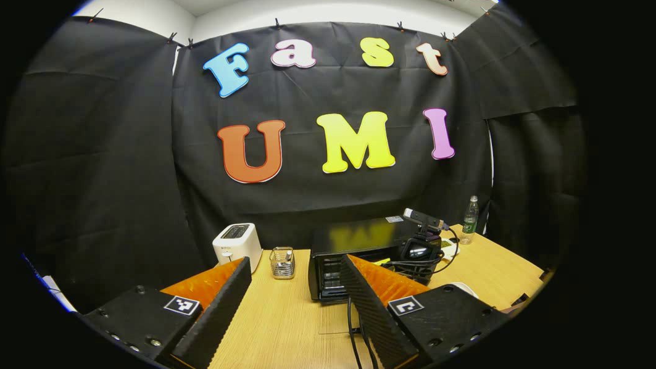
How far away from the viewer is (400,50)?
771 mm

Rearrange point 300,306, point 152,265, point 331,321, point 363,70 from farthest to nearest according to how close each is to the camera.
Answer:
point 363,70 → point 152,265 → point 300,306 → point 331,321

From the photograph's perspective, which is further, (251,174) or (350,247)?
(251,174)

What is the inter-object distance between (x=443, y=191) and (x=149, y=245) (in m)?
1.359

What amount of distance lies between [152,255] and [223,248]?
40.8cm

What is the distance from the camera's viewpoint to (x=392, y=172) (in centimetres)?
83.0

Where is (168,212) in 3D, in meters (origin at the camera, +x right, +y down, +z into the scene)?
(-0.670, 0.152, 0.632)

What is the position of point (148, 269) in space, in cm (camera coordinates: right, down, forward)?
(-70.8, 42.4, 47.5)

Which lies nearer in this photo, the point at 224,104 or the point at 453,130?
the point at 224,104

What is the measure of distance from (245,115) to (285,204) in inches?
18.62

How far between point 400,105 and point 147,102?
1.144 m

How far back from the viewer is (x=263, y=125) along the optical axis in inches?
29.63

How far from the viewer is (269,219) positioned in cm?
80.0

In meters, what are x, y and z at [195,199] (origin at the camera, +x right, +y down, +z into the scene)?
(-0.606, 0.090, 0.764)

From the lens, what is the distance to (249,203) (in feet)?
2.571

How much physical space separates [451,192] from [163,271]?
1427 mm

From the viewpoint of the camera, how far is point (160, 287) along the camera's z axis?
50.3cm

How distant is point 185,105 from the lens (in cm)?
67.1

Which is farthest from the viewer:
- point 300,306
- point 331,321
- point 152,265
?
point 152,265

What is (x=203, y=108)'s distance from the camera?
70.7 cm

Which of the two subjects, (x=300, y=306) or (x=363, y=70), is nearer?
(x=300, y=306)

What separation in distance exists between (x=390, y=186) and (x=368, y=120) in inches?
13.34

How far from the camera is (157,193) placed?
0.580 metres
